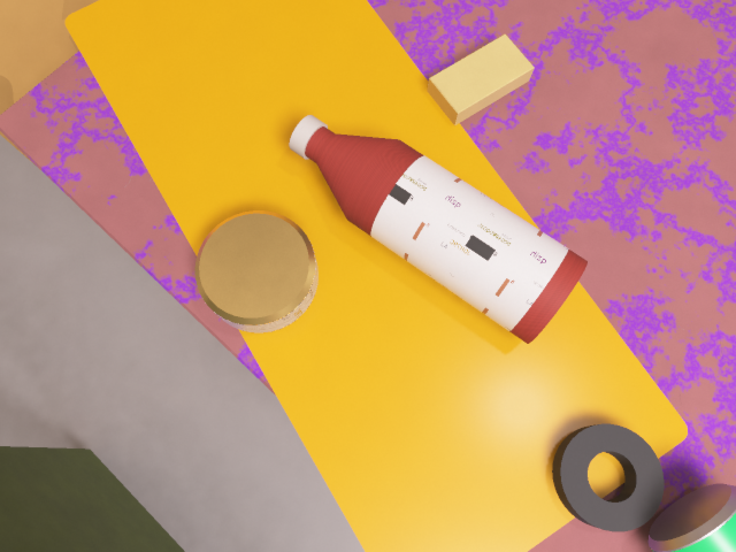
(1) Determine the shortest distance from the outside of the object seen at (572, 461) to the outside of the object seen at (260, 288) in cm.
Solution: 20
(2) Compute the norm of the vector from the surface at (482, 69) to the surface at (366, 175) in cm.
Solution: 16
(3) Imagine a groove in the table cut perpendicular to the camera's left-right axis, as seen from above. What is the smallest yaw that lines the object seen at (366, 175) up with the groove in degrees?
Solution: 53
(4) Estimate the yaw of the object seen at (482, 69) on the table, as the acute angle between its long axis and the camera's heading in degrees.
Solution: 57
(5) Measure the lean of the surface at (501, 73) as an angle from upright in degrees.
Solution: 90
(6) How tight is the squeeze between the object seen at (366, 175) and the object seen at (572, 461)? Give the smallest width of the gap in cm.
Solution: 7
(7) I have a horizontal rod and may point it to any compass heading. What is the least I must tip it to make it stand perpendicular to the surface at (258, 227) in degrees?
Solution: 90
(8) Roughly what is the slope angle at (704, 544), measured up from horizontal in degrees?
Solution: 29
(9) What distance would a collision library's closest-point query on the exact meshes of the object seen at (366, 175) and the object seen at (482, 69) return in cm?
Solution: 6
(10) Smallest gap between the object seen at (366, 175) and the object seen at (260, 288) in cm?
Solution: 3
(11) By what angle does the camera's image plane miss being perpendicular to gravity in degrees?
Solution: 17
